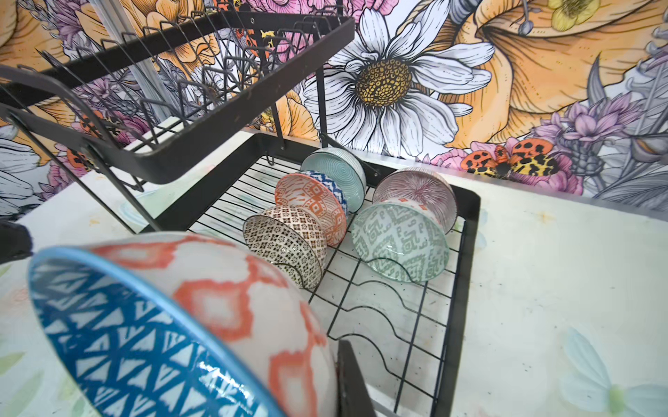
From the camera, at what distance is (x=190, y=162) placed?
0.12 metres

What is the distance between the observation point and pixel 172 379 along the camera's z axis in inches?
4.62

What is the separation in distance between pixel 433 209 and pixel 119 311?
0.36 m

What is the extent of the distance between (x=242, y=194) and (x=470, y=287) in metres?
0.41

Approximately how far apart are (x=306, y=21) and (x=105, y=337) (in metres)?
0.33

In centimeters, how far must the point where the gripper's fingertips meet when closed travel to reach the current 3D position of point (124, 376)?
9.4

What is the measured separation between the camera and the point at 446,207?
33.0 cm

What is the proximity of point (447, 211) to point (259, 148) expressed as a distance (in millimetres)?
364

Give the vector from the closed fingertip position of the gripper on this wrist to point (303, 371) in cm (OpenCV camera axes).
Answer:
(-0.5, -1.6, -3.7)

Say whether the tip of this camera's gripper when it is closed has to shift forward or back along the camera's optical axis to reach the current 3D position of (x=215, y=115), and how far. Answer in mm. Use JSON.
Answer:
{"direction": "forward", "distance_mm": 38}

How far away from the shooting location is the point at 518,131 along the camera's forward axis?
1.320ft

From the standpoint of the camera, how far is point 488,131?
42.0cm

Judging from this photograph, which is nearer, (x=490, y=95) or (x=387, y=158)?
(x=490, y=95)

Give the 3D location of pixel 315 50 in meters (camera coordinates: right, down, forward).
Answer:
(-0.010, -0.139, 0.203)

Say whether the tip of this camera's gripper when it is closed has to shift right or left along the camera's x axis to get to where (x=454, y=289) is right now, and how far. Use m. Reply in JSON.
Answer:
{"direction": "right", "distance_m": 0.162}

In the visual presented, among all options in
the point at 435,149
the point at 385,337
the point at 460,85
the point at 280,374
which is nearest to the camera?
the point at 280,374

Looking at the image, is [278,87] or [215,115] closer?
[215,115]

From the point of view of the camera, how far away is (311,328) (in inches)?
2.70

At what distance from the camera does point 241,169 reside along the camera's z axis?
45.3cm

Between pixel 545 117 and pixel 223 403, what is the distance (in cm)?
53.4

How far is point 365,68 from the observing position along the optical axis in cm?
42.8

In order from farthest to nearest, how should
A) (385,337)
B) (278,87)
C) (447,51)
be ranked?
(447,51), (385,337), (278,87)

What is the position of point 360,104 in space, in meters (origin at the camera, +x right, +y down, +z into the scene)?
(0.068, -0.223, 0.475)

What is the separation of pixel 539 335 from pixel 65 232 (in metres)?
0.76

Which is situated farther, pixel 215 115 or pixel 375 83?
pixel 375 83

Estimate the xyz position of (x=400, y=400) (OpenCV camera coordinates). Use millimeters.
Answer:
(79, 181, 252)

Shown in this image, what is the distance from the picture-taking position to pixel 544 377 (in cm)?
25.8
